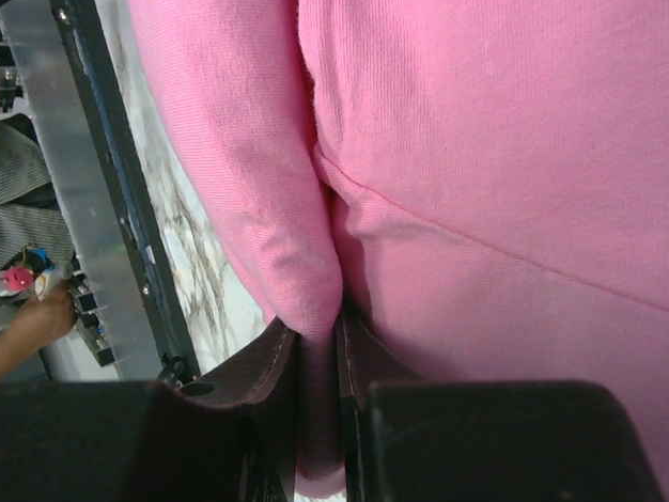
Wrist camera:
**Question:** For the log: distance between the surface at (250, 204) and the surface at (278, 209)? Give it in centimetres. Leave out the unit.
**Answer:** 0.7

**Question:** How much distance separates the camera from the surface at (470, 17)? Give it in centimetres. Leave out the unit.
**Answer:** 8.3

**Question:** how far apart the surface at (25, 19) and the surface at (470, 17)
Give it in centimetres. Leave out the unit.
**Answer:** 61.9

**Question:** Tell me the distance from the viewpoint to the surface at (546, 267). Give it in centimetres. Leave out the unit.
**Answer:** 8.8

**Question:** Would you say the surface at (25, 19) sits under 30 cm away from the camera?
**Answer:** no

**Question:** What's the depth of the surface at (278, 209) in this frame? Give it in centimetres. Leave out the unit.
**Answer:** 11.2

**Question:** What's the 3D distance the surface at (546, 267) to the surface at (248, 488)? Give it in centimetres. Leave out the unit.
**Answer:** 7.1

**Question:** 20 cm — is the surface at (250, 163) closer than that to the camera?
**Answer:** yes

